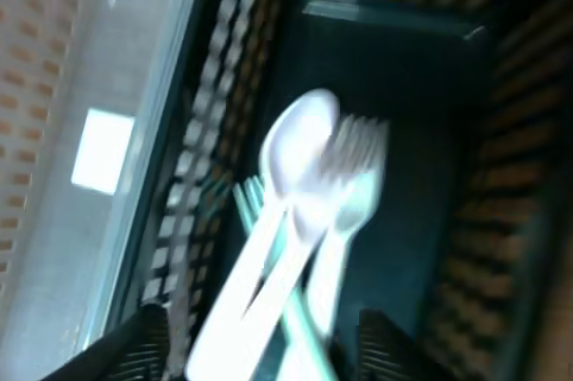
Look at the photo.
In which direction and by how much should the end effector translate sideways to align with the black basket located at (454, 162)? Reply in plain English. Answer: Probably 9.2 centimeters right.
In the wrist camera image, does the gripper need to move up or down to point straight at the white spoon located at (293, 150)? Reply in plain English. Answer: Up from the camera's view.
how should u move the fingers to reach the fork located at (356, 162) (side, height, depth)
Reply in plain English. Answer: Go 4.6 centimeters right, 0.8 centimeters up and 10.7 centimeters forward.
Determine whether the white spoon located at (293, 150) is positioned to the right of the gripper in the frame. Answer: Yes.
